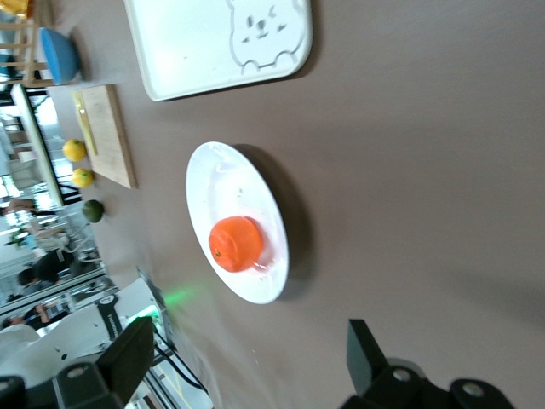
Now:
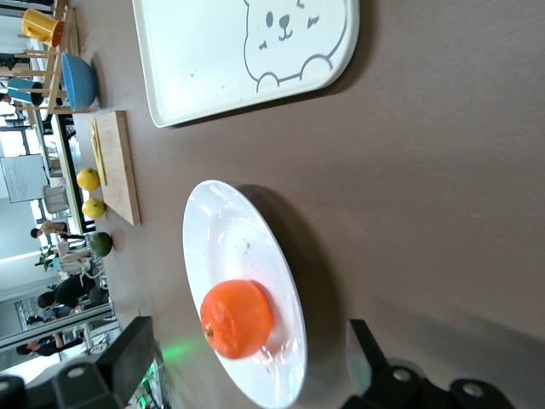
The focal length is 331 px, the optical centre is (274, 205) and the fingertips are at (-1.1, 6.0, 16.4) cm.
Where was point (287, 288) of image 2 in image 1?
[273, 218]
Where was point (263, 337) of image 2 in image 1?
[256, 255]
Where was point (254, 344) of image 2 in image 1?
[250, 259]
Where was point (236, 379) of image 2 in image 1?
[237, 291]
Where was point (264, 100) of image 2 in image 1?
[248, 82]
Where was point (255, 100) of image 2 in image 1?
[241, 81]
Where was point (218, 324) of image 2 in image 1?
[224, 246]
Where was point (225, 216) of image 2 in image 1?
[222, 170]
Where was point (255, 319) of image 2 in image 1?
[250, 242]
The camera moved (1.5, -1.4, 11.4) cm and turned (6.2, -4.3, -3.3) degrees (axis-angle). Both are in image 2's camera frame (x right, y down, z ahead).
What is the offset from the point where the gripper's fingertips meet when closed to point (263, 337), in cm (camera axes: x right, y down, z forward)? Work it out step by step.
Match in image 1: (256, 255)
Lens distortion: small
Without the rotation = (256, 255) rotated by (-6.2, 4.3, 3.3) degrees = (277, 292)
Parallax in y = 292 - 337 = -45 px
Pixels from centre = 292 - 205 = 87 px
Depth = (focal length · move down - pixels from centre · move ahead) / parallax = (331 · (-1.4) - 87 · 11.4) / (-45) = (-463.4 - 991.8) / (-45) = -1455.2 / (-45) = 32.3 cm
Right of the camera = (x - centre x) · depth / focal length = (263 - 274) · 32.3 / 331 = -1.1 cm
Down from the camera = (y - centre y) · depth / focal length = (337 - 205) · 32.3 / 331 = 12.9 cm
Offset = (right, down, depth) - fingertips = (-1.1, 12.9, 32.3) - (-1.1, 6.0, 16.4) = (0.0, 6.9, 15.9) cm
Is that point where the fingertips would close? no
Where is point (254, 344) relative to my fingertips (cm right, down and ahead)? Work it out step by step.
Match in image 1: (250, 259)
Lens distortion: small
Without the rotation = (250, 259) rotated by (-6.2, 4.3, 3.3) degrees = (270, 296)
Parallax in y = 296 - 344 = -48 px
Pixels from centre = 296 - 205 = 91 px
Depth = (focal length · move down - pixels from centre · move ahead) / parallax = (331 · (-1.4) - 91 · 11.4) / (-48) = (-463.4 - 1037.4) / (-48) = -1500.8 / (-48) = 31.3 cm
Right of the camera ≈ -2.0 cm
Down from the camera ≈ 13.2 cm
Offset = (right, down, depth) - fingertips = (-2.0, 13.2, 31.3) - (-1.1, 6.0, 16.4) = (-0.9, 7.2, 14.9) cm
Is that point where the fingertips would close? no
